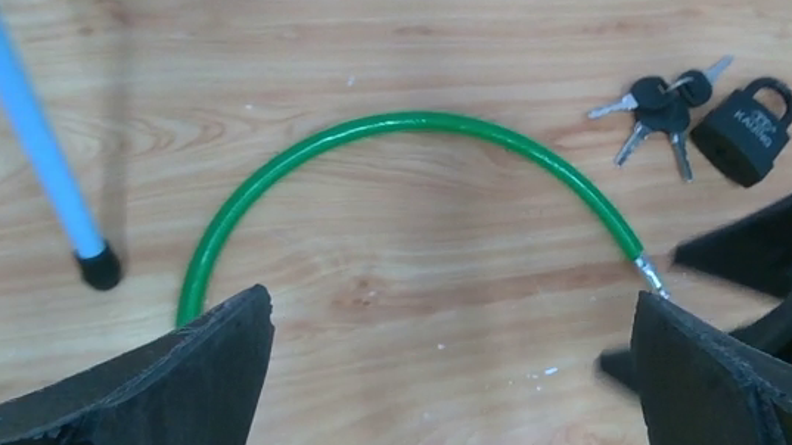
### Is the black padlock seen at (738, 137) leftward or rightward of the gripper? Format: JSON
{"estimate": "right"}

### If I'm looking through this camera, how far away is the black padlock seen at (738, 137), in inches? Format: JSON
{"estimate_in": 16.8}

